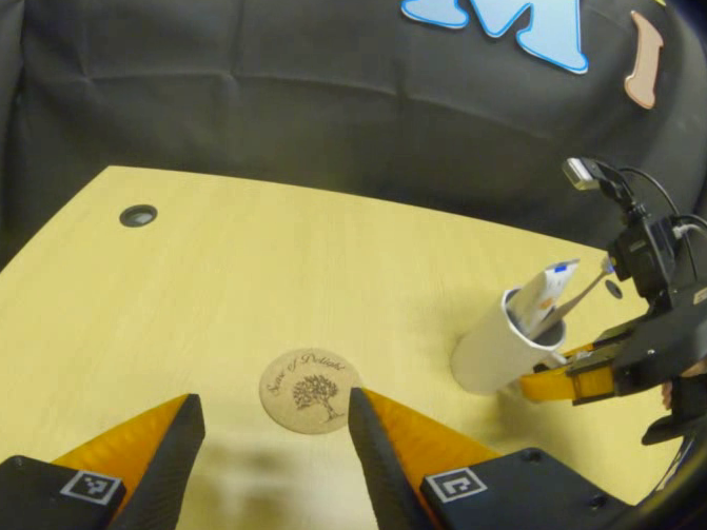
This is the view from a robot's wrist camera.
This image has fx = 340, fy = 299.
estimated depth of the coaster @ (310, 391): 0.304 metres.
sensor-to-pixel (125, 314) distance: 0.302 metres.
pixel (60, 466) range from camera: 0.053 metres.
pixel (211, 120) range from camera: 0.582 metres.
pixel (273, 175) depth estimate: 0.684 metres.
